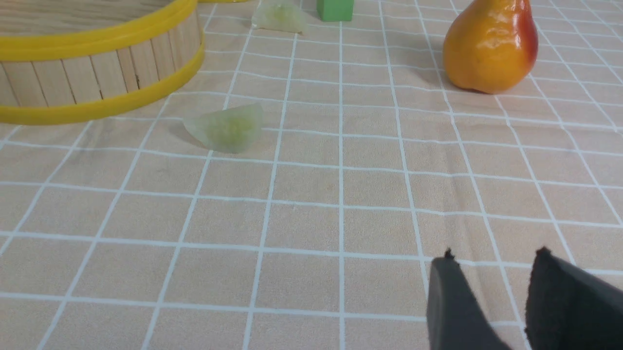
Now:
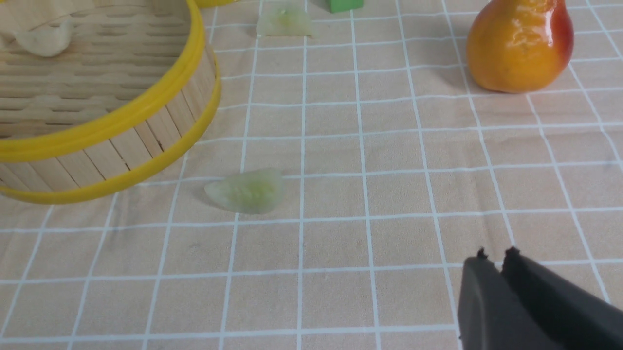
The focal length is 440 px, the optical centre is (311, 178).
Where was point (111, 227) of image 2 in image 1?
[78, 147]
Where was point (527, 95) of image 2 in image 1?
[496, 96]
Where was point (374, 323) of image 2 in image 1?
[339, 249]
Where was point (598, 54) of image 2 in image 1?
[559, 76]
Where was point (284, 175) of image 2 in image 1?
[263, 127]
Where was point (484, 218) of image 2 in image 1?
[452, 179]
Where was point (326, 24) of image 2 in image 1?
[317, 27]
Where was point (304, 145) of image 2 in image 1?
[286, 107]
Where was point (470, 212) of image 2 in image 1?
[440, 173]
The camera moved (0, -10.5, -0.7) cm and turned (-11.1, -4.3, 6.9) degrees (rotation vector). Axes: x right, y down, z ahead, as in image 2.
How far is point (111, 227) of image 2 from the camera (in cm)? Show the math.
In image 1: (78, 147)
Lens distortion: small
Without the rotation = (78, 147) rotated by (11.1, 4.3, -6.9) degrees = (106, 88)
Shift in y = 88 − 227 = -139 px
Pixels from centre = 88 − 178 = -90 px
Depth = (focal length × move down − pixels from centre × move ahead) ÷ shift = (440 × (-10.5) − (-90) × (-0.7)) ÷ (-139) = (-4620 − 63) ÷ (-139) = -4683 ÷ (-139) = 33.7 cm
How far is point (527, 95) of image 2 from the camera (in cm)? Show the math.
In image 1: (496, 96)
Lens distortion: small
Without the rotation = (496, 96) rotated by (11.1, 4.3, -6.9) degrees = (532, -28)
Shift in y = -28 − 95 = -123 px
Pixels from centre = -28 − 178 = -206 px
Depth = (focal length × move down − pixels from centre × move ahead) ÷ shift = (440 × (-10.5) − (-206) × (-0.7)) ÷ (-123) = (-4620 − 144.2) ÷ (-123) = -4764.2 ÷ (-123) = 38.7 cm
